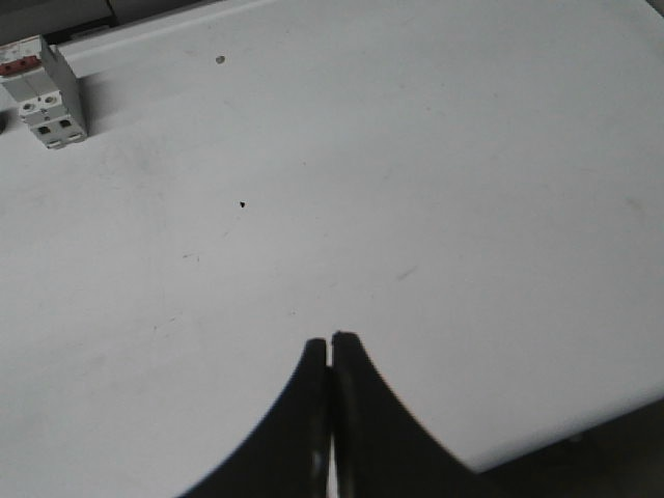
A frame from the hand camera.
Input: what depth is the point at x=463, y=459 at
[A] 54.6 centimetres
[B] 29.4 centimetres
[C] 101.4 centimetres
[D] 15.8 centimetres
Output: B
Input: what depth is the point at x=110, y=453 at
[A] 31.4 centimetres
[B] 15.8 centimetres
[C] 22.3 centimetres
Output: A
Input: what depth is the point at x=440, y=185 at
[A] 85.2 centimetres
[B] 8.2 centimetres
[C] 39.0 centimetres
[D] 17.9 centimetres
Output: C
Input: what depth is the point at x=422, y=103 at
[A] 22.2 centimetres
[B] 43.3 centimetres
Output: B
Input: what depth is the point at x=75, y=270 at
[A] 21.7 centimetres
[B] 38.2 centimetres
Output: B
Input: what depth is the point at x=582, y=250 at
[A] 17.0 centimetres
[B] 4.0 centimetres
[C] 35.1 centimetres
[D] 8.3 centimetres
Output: C
